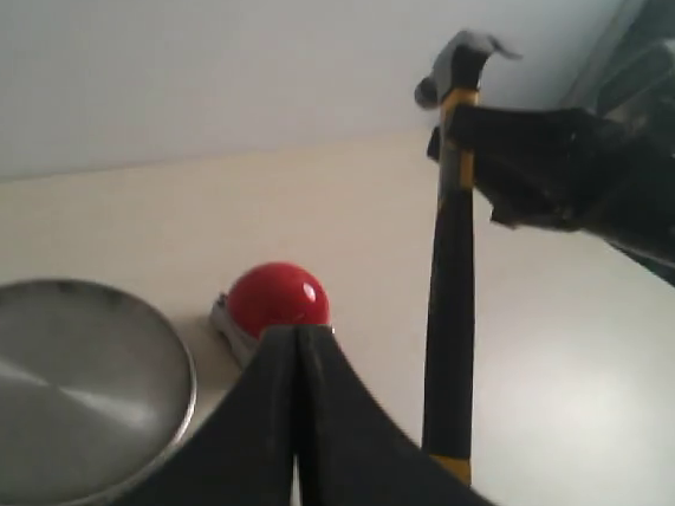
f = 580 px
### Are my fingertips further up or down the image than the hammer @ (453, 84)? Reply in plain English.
In the image, the fingertips appear further down.

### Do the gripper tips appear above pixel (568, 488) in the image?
Yes.

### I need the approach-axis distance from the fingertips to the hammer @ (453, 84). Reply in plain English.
Roughly 261 mm.

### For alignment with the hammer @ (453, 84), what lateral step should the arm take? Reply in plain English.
It comes to 95 mm to the right.

